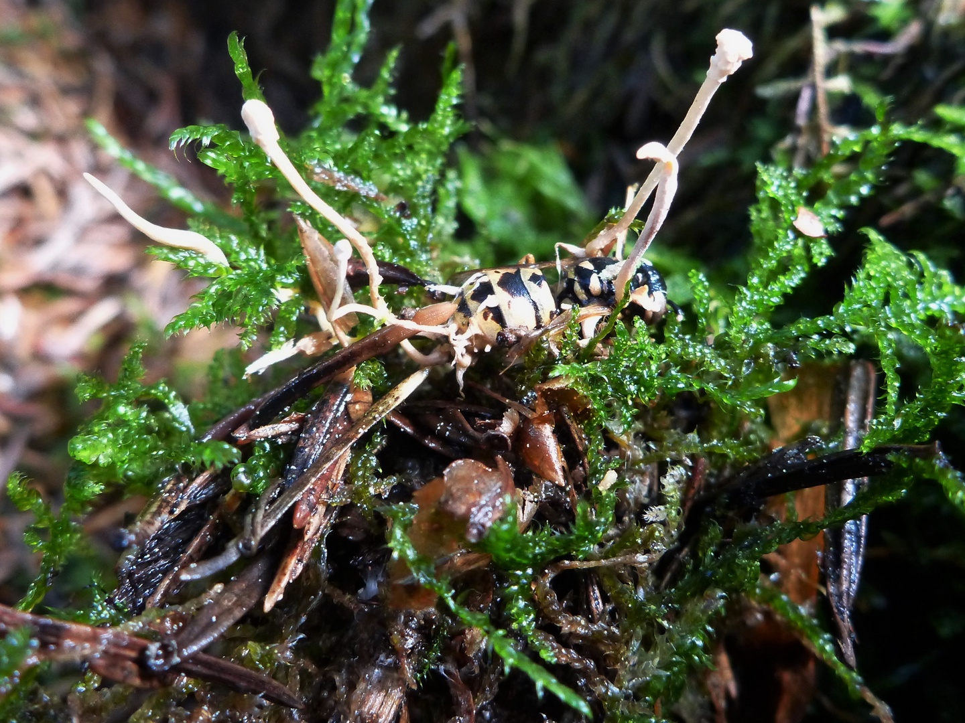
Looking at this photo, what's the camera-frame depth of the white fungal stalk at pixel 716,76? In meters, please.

The white fungal stalk at pixel 716,76 sits about 0.047 meters away.

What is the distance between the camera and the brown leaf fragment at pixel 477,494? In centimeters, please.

Its depth is about 4.9 centimeters.

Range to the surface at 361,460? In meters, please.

0.055 meters.

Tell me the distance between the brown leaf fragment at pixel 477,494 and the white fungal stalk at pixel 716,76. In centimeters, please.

I'd say 3.1 centimeters.

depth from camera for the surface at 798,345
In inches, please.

I'd estimate 2.3 inches.

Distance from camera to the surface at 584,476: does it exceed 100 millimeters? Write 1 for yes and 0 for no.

0

